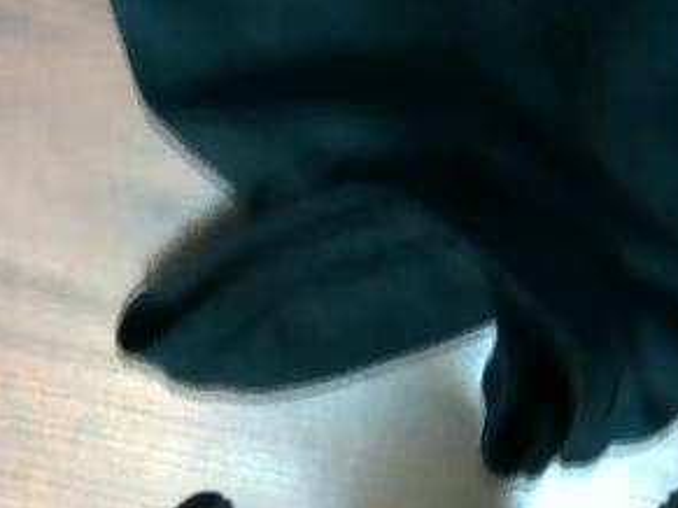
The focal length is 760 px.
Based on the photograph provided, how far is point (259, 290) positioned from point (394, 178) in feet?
0.146

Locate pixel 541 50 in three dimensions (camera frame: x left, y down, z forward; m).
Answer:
(-0.043, -0.043, 0.156)

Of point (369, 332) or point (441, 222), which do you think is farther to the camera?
point (369, 332)

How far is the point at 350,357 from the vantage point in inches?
7.68

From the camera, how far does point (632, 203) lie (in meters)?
0.166

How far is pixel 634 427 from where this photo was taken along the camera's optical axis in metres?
0.180

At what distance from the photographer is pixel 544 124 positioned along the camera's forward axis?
163 millimetres

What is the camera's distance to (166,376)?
209 millimetres

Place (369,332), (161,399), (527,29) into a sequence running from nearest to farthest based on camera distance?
1. (527,29)
2. (369,332)
3. (161,399)

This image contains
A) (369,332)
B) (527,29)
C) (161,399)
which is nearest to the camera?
(527,29)

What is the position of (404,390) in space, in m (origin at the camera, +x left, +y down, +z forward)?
(-0.018, 0.036, 0.201)

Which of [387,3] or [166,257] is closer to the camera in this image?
[387,3]

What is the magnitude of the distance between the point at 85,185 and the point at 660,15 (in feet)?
0.453

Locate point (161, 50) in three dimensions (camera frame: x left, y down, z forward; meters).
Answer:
(0.038, -0.045, 0.173)

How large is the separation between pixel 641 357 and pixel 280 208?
0.304ft

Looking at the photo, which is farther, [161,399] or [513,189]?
[161,399]

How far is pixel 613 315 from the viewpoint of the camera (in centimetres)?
16.8

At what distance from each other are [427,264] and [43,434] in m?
0.128

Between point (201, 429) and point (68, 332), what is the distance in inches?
1.74

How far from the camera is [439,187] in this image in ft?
0.561

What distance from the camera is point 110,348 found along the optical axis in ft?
0.700

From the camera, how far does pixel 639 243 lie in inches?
6.63
